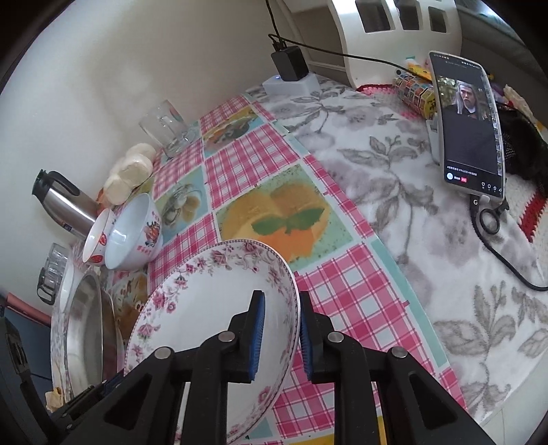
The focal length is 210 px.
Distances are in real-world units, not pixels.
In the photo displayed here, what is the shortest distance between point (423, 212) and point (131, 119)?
0.68 metres

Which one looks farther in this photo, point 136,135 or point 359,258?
point 136,135

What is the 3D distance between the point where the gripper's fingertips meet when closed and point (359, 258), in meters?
0.07

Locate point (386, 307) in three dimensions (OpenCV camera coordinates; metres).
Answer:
(0.079, 0.048, 0.133)

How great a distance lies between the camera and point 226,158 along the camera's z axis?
0.972 ft

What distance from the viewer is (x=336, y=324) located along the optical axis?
142 millimetres

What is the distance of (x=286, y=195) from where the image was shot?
216mm

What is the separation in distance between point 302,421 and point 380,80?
0.48 metres

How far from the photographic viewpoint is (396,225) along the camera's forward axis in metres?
0.16

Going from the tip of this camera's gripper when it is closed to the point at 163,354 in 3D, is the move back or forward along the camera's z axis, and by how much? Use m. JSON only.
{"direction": "back", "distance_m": 0.064}

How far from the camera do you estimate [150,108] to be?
0.42 m

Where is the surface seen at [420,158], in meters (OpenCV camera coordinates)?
(0.151, -0.088, 0.173)

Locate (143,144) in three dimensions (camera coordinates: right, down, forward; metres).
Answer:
(-0.330, -0.240, 0.402)

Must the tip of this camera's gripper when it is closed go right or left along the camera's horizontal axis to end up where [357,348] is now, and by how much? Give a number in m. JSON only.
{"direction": "right", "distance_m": 0.029}

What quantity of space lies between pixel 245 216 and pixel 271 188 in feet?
0.14

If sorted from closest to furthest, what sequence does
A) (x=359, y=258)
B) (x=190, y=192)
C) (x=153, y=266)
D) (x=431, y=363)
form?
(x=431, y=363), (x=359, y=258), (x=153, y=266), (x=190, y=192)

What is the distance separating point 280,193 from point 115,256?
25.2 centimetres

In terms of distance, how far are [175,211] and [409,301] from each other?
0.31 m

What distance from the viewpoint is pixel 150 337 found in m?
0.17

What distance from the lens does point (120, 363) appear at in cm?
16.8

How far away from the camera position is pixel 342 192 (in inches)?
7.58

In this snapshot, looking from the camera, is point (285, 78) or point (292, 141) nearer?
point (292, 141)

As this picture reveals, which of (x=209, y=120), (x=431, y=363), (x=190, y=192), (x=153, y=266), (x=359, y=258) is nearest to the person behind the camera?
(x=431, y=363)

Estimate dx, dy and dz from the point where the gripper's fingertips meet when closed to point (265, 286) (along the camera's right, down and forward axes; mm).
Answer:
(-10, -3, 28)

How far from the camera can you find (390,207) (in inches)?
6.54

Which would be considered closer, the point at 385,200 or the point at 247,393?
the point at 247,393

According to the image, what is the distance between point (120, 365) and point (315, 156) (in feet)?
1.13
